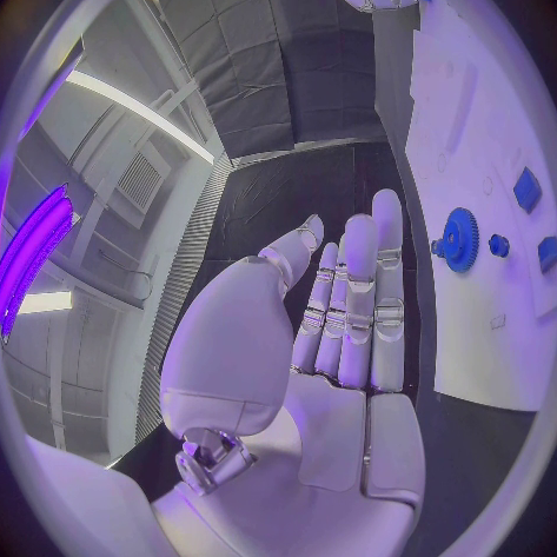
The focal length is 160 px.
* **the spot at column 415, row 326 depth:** 50.6 centimeters
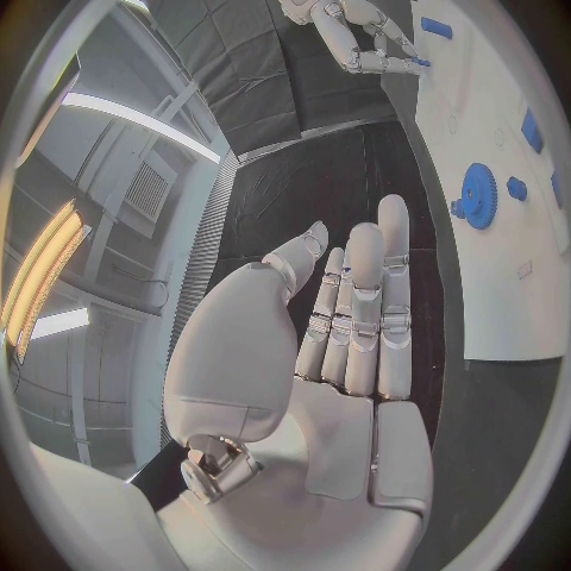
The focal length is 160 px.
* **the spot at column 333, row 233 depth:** 77.9 centimeters
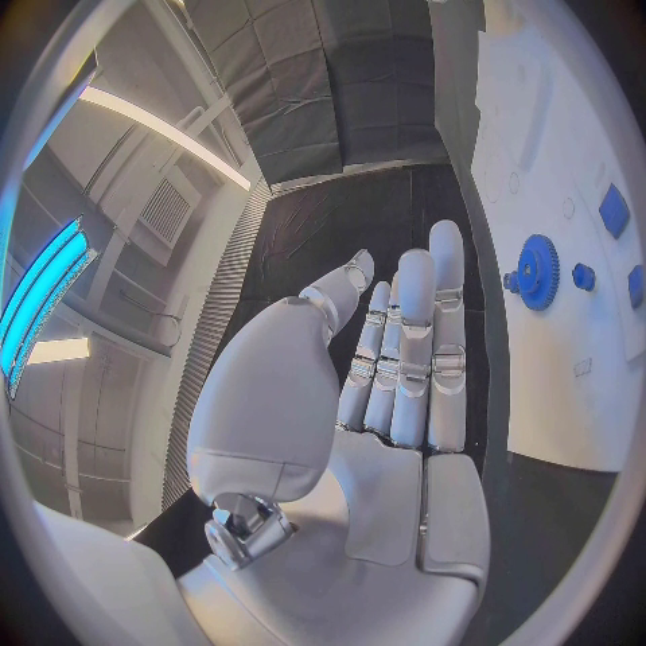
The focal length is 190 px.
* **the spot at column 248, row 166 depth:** 197.0 centimeters
